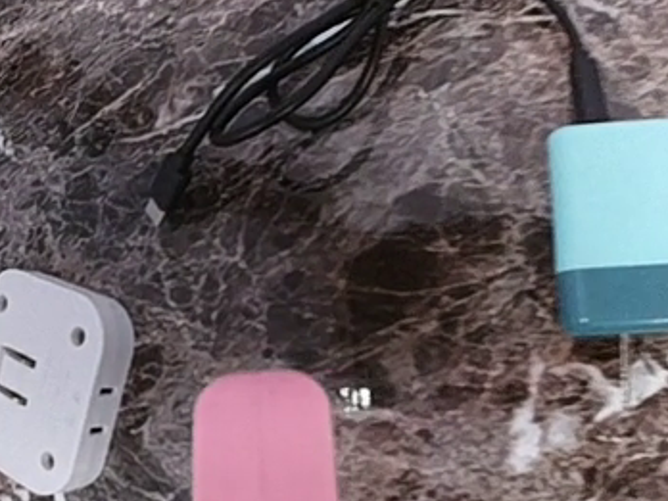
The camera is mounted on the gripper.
**Question:** Estimate the distance that separates the point at 148,352 and the point at 373,432. (in centimeters)
**Answer:** About 7.3 cm.

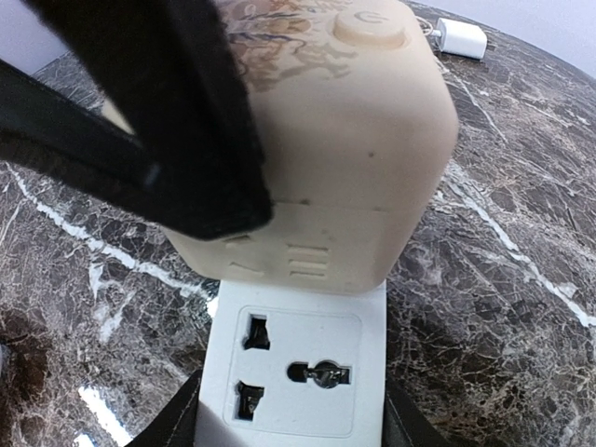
**Question:** Estimate the distance that separates the point at 526,121 and the point at 489,413. (in centimeters)
**Answer:** About 20.5 cm.

